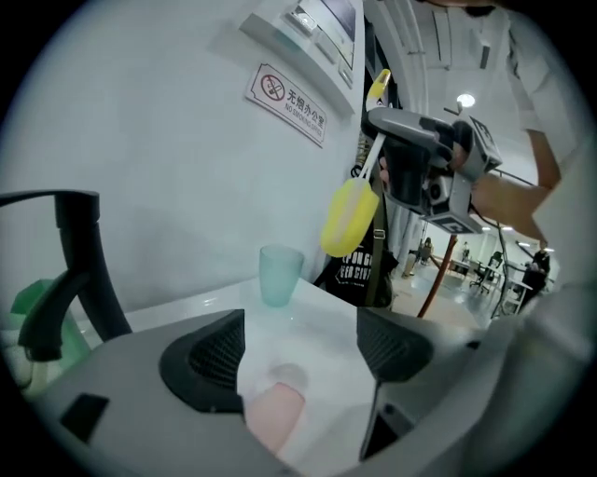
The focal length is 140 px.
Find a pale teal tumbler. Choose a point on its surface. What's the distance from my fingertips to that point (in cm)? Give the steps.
Where the fingertips would meet: at (309, 302), depth ≈ 11.0 cm
Pale teal tumbler: at (281, 264), depth ≈ 20.8 cm
Ahead = object depth - fingertip depth = 20.8 - 11.0 = 9.8 cm
Right of the fingertips ≈ -3.6 cm
Down from the fingertips ≈ -1.4 cm
Total distance = √(ahead² + right² + down²) = √(9.8² + (-3.6)² + (-1.4)²) = 10.5 cm
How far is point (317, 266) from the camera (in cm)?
49.7
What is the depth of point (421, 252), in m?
3.426
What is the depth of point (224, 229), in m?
0.235
